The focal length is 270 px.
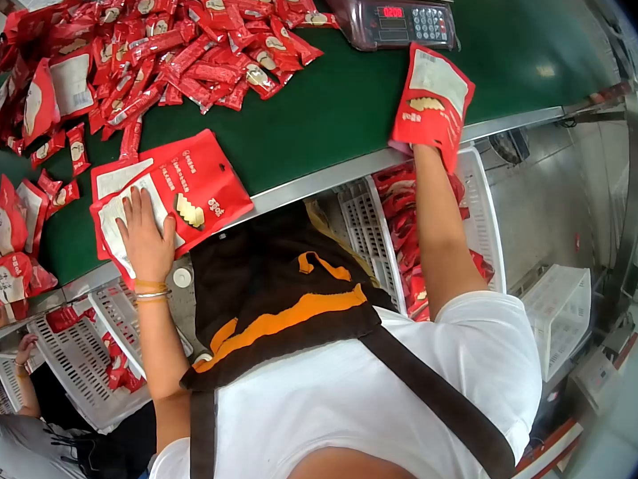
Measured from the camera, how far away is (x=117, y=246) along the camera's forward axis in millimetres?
408

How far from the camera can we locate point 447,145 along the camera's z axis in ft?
1.57

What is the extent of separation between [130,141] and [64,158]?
0.759 feet

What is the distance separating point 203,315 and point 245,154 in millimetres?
344

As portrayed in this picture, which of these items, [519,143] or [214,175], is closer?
[214,175]

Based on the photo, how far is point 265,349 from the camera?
0.25 meters

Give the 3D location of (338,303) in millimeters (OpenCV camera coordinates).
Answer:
(21, 65, 277)

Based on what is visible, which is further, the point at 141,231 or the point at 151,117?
the point at 151,117

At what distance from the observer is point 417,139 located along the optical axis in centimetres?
47.8

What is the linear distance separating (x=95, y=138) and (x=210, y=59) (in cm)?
31.6

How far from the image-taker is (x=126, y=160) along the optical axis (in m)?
0.42

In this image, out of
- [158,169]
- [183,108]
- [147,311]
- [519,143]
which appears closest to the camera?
[147,311]

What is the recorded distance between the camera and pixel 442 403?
0.16m

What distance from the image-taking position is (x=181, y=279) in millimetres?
854

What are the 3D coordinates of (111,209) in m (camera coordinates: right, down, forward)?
(-0.378, -0.061, 0.396)

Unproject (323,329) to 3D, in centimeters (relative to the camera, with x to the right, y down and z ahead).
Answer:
(0.6, 8.3, 24.5)

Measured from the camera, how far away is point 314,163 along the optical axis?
504 millimetres

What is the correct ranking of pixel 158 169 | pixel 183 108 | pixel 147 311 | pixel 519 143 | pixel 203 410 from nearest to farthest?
pixel 203 410 < pixel 147 311 < pixel 158 169 < pixel 183 108 < pixel 519 143

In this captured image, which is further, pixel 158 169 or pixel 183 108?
pixel 183 108

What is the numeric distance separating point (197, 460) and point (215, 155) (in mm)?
428

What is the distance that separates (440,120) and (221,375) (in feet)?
1.80

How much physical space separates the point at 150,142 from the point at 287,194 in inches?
12.22

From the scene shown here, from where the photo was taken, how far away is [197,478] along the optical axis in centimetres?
15.6
